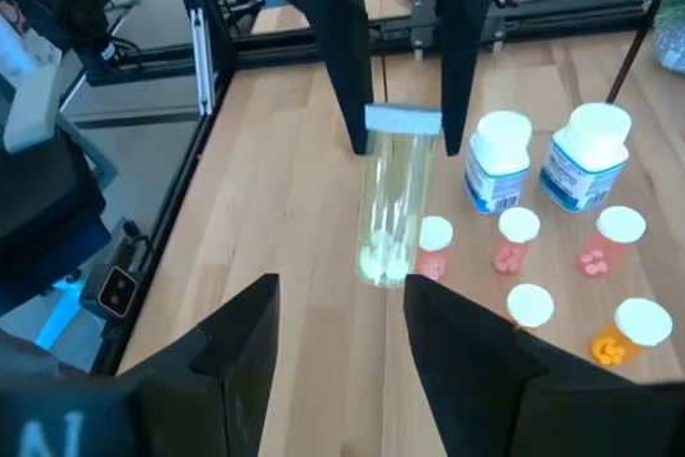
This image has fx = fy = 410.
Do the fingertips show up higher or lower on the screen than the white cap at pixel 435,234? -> lower
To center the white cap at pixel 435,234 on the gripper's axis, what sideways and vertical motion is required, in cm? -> 8.6 to the right, 5.7 down
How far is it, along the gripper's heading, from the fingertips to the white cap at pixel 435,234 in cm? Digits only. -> 18.8
